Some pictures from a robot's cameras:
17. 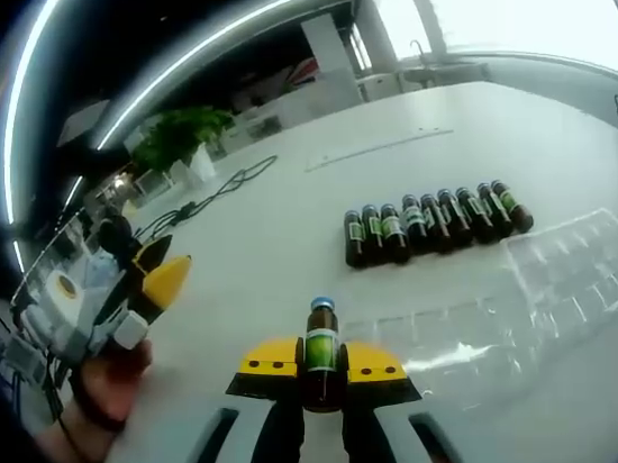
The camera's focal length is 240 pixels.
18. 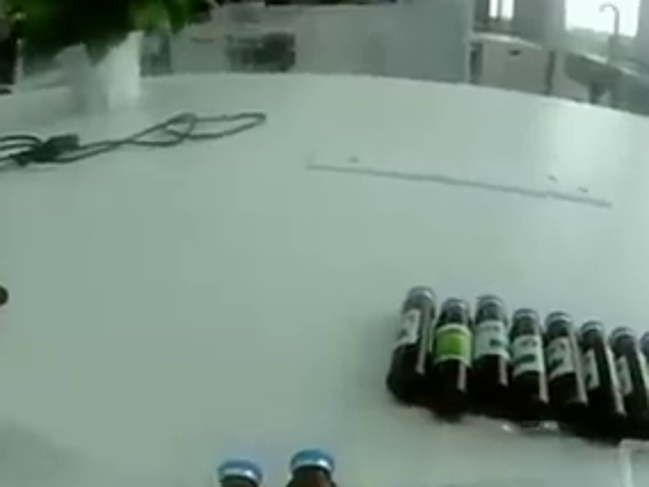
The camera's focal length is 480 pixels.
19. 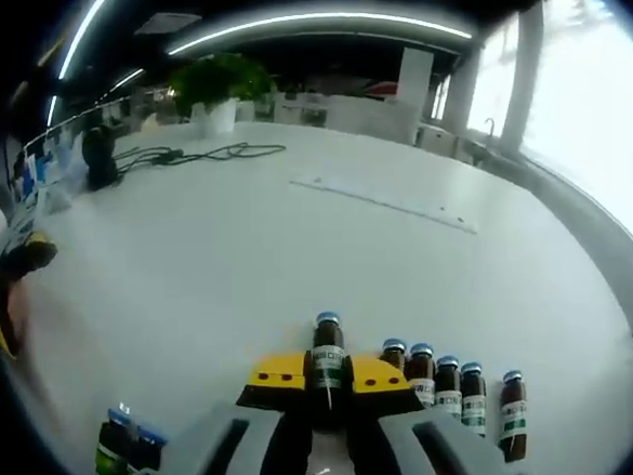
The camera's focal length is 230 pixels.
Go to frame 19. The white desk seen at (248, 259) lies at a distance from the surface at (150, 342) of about 4.4in.
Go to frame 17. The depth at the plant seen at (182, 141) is 25.7in.
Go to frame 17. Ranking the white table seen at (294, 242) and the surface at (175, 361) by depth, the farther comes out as the white table seen at (294, 242).
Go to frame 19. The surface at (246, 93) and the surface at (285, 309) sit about 27.2in from each other.
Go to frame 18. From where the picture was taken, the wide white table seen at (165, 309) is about 10.3in away.
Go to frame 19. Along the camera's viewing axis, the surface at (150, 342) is 4.6in out.
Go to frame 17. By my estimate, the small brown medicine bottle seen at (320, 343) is 4.2in from the camera.
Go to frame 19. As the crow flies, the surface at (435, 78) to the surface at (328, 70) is 92.4in.
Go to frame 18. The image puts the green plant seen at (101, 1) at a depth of 25.2in.
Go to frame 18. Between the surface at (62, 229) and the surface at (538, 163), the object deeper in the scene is the surface at (538, 163).
